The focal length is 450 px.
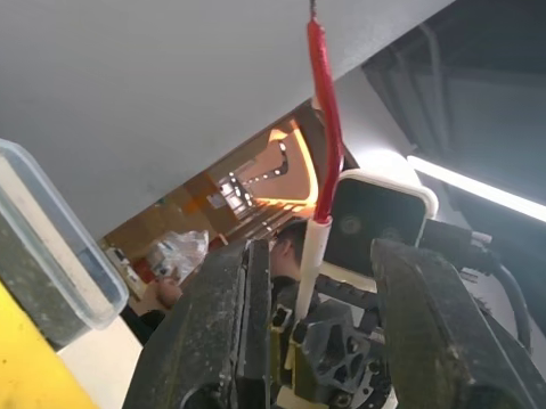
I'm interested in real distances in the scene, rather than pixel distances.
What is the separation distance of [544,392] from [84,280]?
1.770ft

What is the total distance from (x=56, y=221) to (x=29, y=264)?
0.15 metres

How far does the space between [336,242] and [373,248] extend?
94 mm

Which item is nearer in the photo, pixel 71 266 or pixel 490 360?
pixel 490 360

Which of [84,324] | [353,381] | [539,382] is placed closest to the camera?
[539,382]

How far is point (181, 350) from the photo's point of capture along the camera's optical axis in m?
0.06

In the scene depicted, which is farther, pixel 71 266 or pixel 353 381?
pixel 71 266

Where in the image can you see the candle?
(325, 93)

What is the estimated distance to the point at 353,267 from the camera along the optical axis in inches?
7.40

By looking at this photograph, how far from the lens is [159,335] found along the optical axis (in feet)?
0.22

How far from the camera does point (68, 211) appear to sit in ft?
1.74

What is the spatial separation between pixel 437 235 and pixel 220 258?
133 mm

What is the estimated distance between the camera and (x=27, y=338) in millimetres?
346

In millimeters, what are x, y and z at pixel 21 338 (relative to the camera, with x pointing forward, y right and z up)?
(338, -193, -103)

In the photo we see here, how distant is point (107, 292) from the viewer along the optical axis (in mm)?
492

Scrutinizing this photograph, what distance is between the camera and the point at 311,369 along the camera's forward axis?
11.7 cm

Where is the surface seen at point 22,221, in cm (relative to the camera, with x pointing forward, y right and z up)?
(38.7, -21.7, -1.5)

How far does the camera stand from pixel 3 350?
0.31 m
